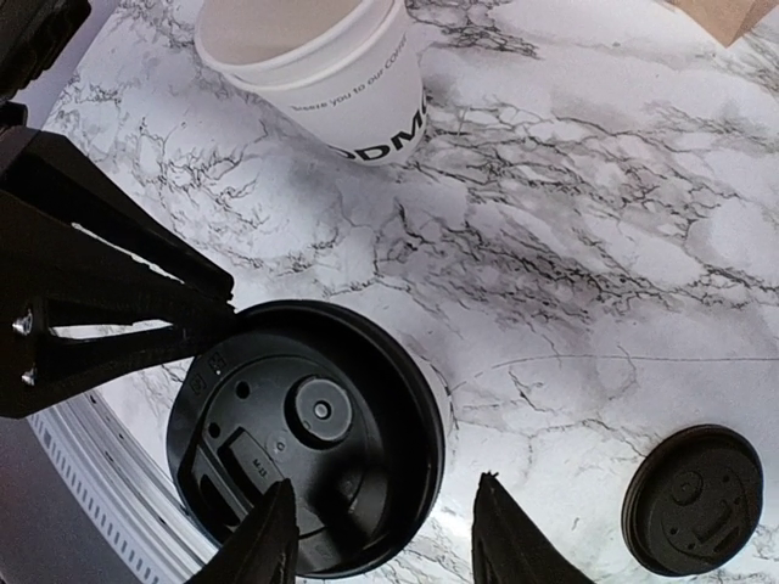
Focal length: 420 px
Reading the picture as a north-up map, is the lidless white cup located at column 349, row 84 further north than the black lid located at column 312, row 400?
a: no
b: yes
b

If the camera may only move in a straight line, which of the lidless white cup or the black lid is the shorter trip to bump?
a: the lidless white cup
b: the black lid
b

If a background remover erased everything farther away than the nearer of the black lid and the lidless white cup, would the black lid be erased?
a: yes
b: no
b

